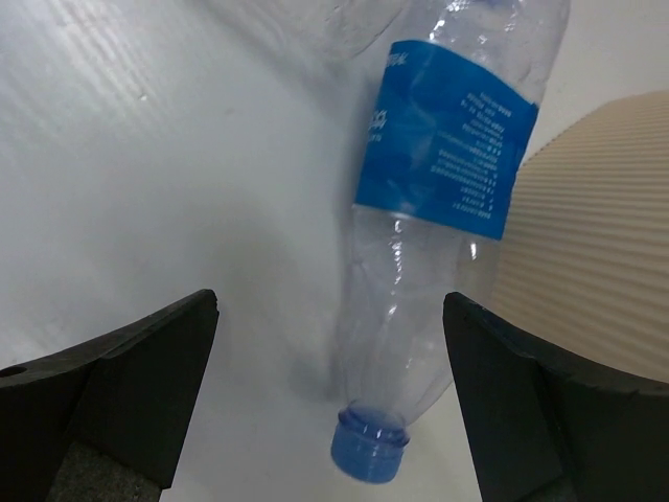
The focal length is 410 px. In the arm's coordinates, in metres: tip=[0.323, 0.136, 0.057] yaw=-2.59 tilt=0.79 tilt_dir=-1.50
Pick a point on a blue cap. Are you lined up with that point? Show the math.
Blue cap: pixel (368, 443)
Spot straight below the gripper: (290, 273)
Error right in the image ~ 0.023 m
Error up in the image ~ -0.070 m
Image right, in the arm's axes = (cos(yaw), sin(yaw)) = (cos(-2.59), sin(-2.59)) = (-0.852, -0.524)
Image up, in the arm's axes = (-sin(yaw), cos(yaw)) = (0.524, -0.852)
Move = error right * image right + error up * image up = 0.023 * (-0.852, -0.524) + (-0.070) * (0.524, -0.852) = (-0.056, 0.048) m
Target = tip + move = (0.323, 0.136) + (-0.056, 0.048) = (0.267, 0.184) m
Length of the move = sqrt((-0.056)**2 + 0.048**2) = 0.074 m
Lined up (within 0.02 m)? 0.074 >= 0.02, so no
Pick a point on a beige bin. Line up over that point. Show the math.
Beige bin: pixel (581, 282)
Spot straight below the gripper: (290, 273)
Error right in the image ~ 0.111 m
Error up in the image ~ -0.001 m
Image right, in the arm's axes = (cos(yaw), sin(yaw)) = (cos(-2.59), sin(-2.59)) = (-0.852, -0.524)
Image up, in the arm's axes = (-sin(yaw), cos(yaw)) = (0.524, -0.852)
Move = error right * image right + error up * image up = 0.111 * (-0.852, -0.524) + (-0.001) * (0.524, -0.852) = (-0.095, -0.057) m
Target = tip + move = (0.323, 0.136) + (-0.095, -0.057) = (0.228, 0.079) m
Length of the move = sqrt((-0.095)**2 + (-0.057)**2) = 0.111 m
Lined up before moving (within 0.02 m)? 0.111 >= 0.02, so no
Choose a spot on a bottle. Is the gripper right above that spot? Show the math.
Bottle: pixel (470, 65)
Spot straight below the gripper: (290, 273)
Error right in the image ~ 0.057 m
Error up in the image ~ 0.086 m
Image right, in the arm's axes = (cos(yaw), sin(yaw)) = (cos(-2.59), sin(-2.59)) = (-0.852, -0.524)
Image up, in the arm's axes = (-sin(yaw), cos(yaw)) = (0.524, -0.852)
Move = error right * image right + error up * image up = 0.057 * (-0.852, -0.524) + 0.086 * (0.524, -0.852) = (-0.004, -0.103) m
Target = tip + move = (0.323, 0.136) + (-0.004, -0.103) = (0.319, 0.033) m
Length of the move = sqrt((-0.004)**2 + (-0.103)**2) = 0.103 m
Lined up (within 0.02 m)? 0.103 >= 0.02, so no
